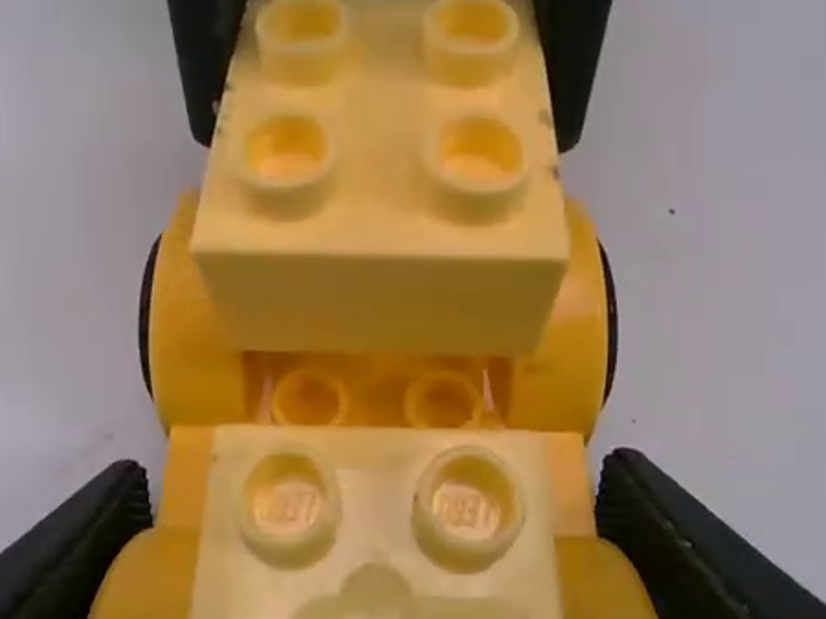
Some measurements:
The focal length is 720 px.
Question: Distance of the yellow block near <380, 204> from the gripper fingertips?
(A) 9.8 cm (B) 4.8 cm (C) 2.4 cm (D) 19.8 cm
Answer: B

